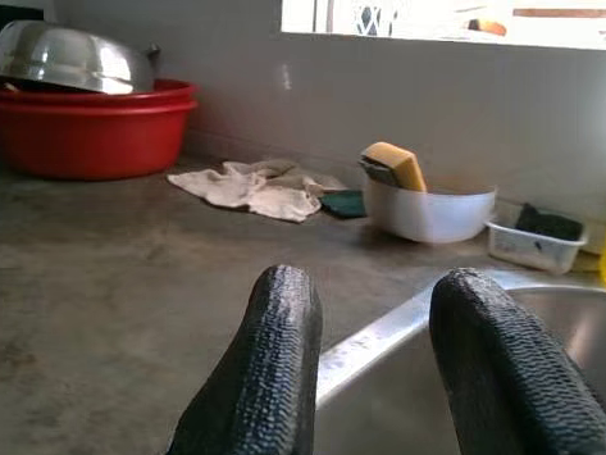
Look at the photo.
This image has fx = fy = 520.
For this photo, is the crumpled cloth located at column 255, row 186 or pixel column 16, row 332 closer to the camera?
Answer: Pixel column 16, row 332
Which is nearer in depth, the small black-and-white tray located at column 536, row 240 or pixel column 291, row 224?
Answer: The small black-and-white tray located at column 536, row 240
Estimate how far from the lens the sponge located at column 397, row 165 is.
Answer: Roughly 462 millimeters
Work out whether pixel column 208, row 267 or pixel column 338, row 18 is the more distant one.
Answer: Pixel column 338, row 18
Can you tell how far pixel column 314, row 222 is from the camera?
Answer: Roughly 546 millimeters
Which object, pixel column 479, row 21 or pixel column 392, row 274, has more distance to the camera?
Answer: Pixel column 479, row 21
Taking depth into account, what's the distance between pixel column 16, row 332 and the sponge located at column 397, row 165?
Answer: Roughly 316 millimeters
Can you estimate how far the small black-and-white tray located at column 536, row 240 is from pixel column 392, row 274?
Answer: Roughly 133 millimeters
